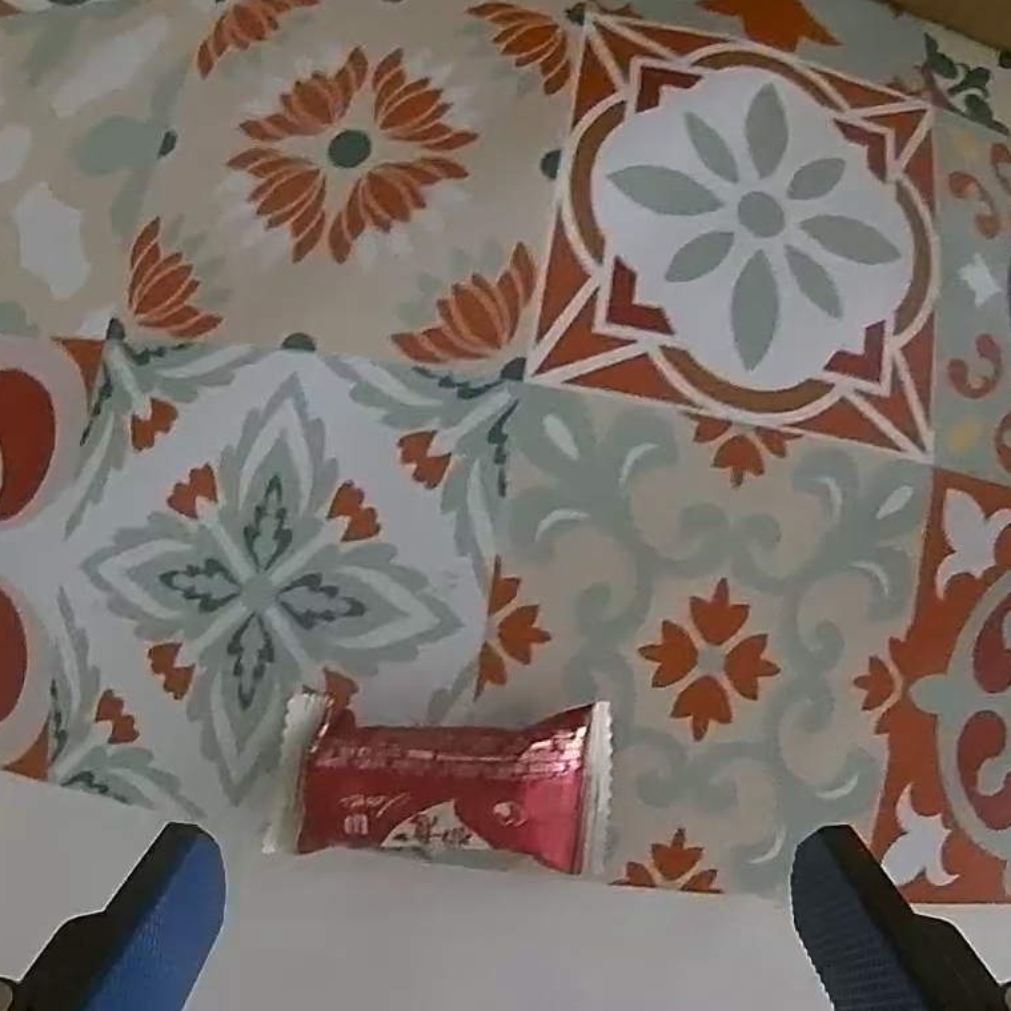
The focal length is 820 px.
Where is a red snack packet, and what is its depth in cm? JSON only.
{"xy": [520, 790], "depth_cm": 14.6}
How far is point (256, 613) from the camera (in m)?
0.161
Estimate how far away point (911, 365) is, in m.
0.163
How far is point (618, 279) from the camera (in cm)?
16.0
